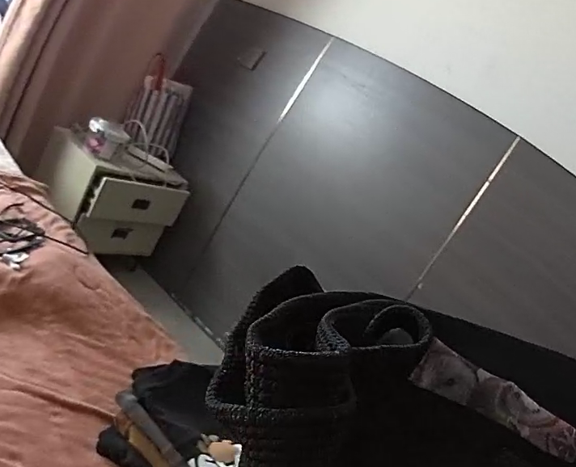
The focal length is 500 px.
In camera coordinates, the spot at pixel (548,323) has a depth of 47.0 in.
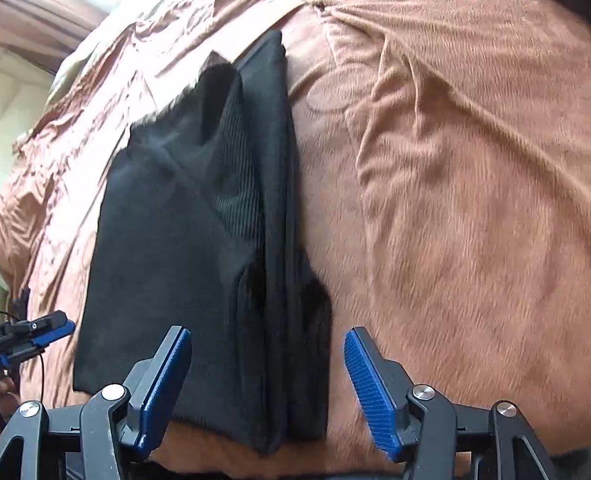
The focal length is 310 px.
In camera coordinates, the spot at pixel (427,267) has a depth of 4.9 in.
